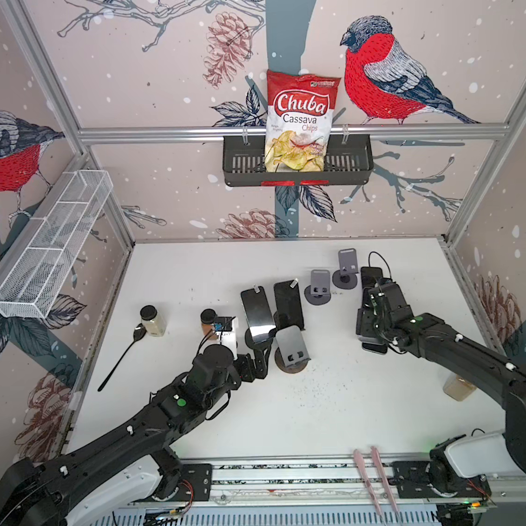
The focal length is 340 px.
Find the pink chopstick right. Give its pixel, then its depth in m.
(375, 455), 0.795 m
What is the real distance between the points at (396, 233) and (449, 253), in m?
0.197
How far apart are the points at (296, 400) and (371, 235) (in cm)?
69.7
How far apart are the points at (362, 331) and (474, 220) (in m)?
0.669
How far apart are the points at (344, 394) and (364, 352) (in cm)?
13.7
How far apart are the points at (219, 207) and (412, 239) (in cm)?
70.4
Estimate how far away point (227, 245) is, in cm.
126.2
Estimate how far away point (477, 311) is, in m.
1.088
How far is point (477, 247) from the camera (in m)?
1.130
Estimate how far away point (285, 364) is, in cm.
87.4
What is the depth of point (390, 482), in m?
0.733
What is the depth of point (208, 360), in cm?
60.2
